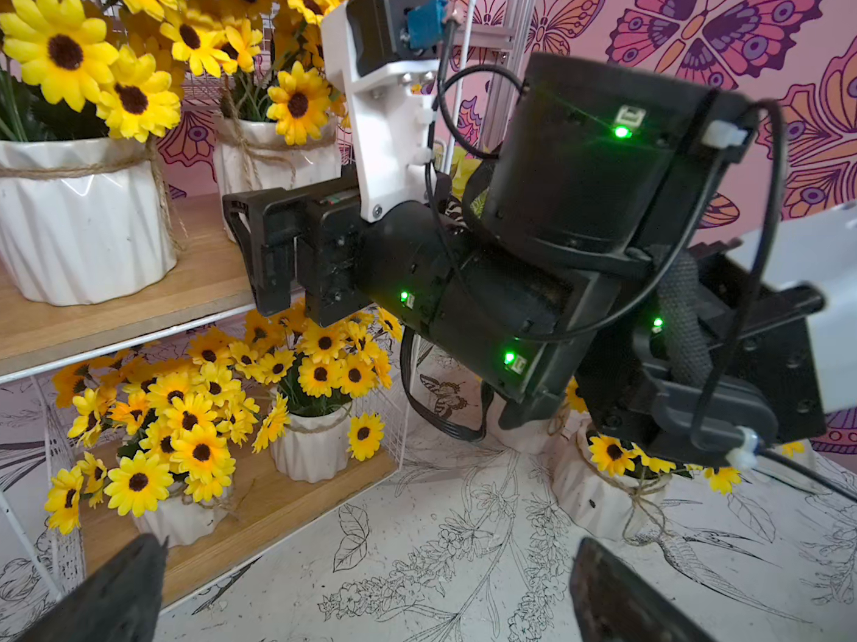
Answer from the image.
> Is the gap between the fingertips and the sunflower pot at [72, 204] smaller than 30 cm? Answer yes or no.
yes
